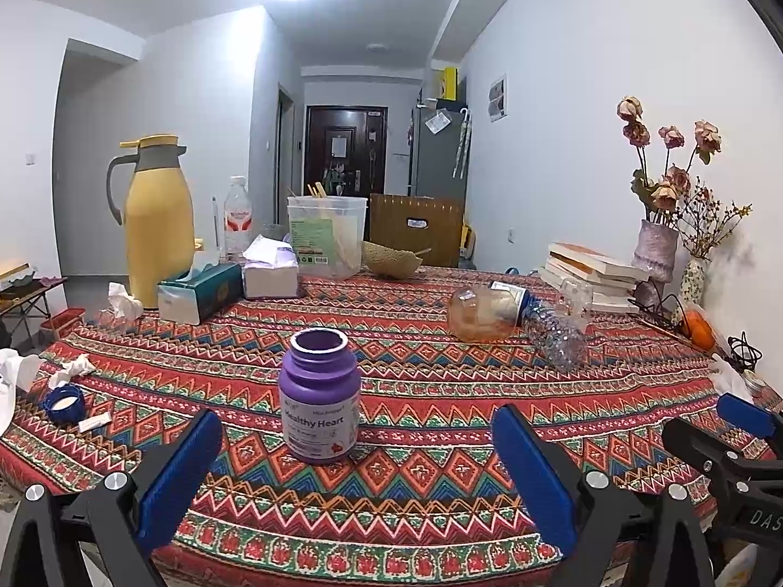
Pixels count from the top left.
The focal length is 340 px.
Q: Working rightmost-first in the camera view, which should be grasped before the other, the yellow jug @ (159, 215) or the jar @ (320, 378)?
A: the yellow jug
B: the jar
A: B
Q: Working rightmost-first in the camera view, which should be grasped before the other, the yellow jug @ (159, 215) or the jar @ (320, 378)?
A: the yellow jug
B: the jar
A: B
